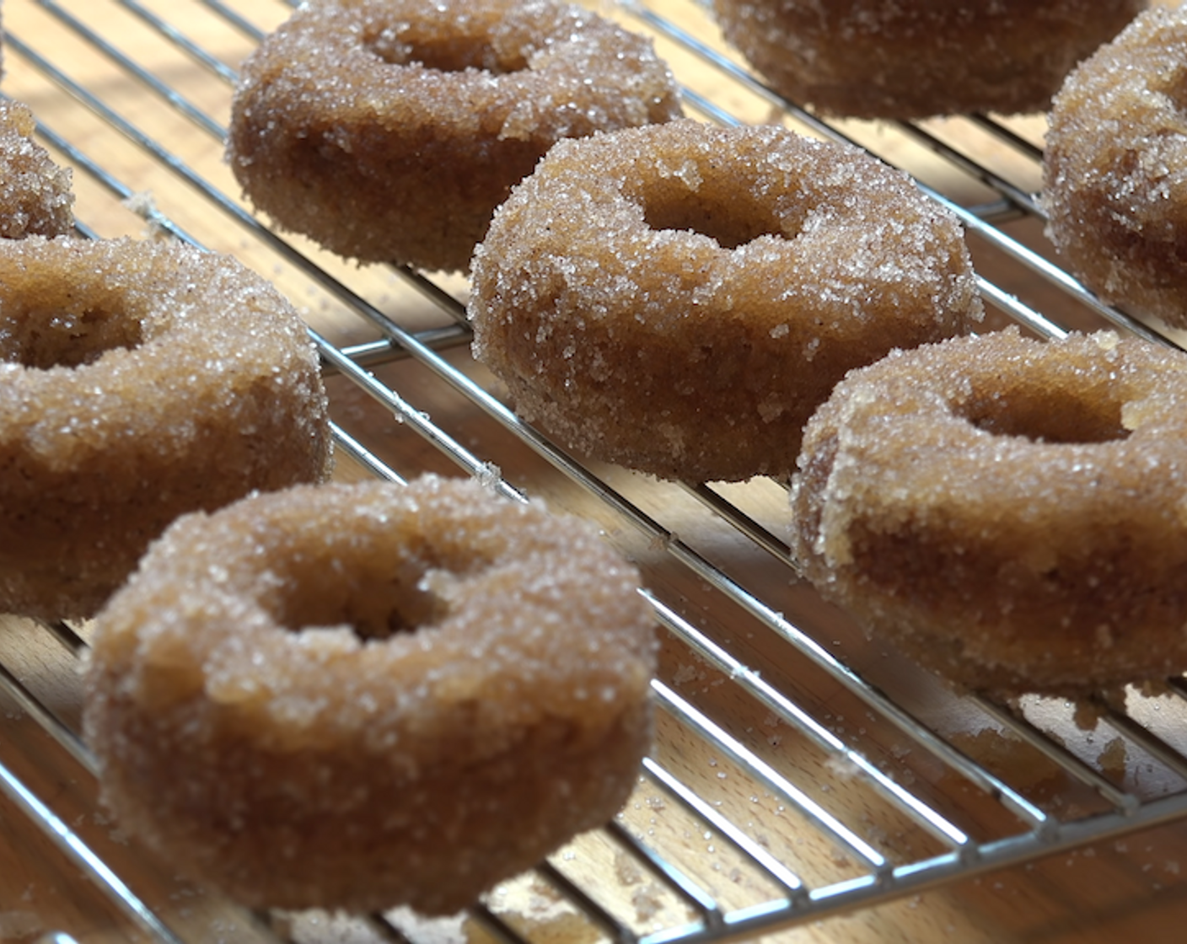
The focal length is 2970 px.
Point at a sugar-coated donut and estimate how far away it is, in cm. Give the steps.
Position in the image: (369, 694)
Edge pixels: (84, 723), (649, 667)
Apparent span = √((649 - 84)² + (723 - 667)²) = 568 px
Actual span ≈ 7.4 cm
Distance from the camera = focal length × actual span / apparent span = 2970 × 7.4 / 568 = 38.7 cm
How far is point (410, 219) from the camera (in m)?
0.545
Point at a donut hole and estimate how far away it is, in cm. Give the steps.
Position in the image: (364, 596)
Edge pixels: (274, 602), (445, 595)
Apparent span = √((445 - 274)² + (602 - 595)²) = 171 px
Actual span ≈ 2.4 cm
Distance from the camera = focal length × actual span / apparent span = 2970 × 2.4 / 171 = 41.7 cm
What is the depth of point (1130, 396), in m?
0.450
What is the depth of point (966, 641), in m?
0.430
